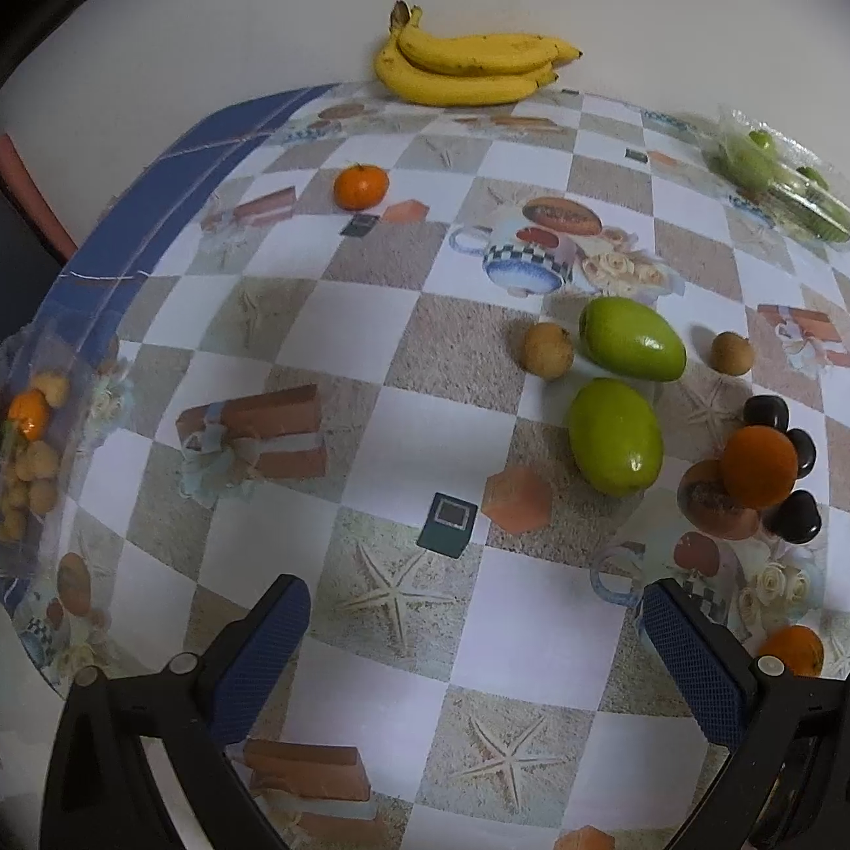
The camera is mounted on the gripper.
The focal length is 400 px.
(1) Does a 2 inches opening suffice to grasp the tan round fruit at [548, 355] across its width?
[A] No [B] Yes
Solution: B
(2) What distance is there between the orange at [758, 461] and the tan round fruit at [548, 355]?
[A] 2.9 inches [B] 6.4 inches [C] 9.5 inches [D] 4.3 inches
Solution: D
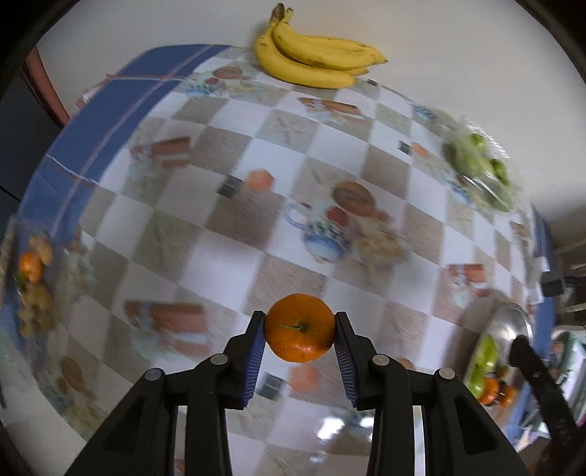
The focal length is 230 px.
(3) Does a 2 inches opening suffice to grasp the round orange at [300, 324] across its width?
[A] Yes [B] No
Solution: A
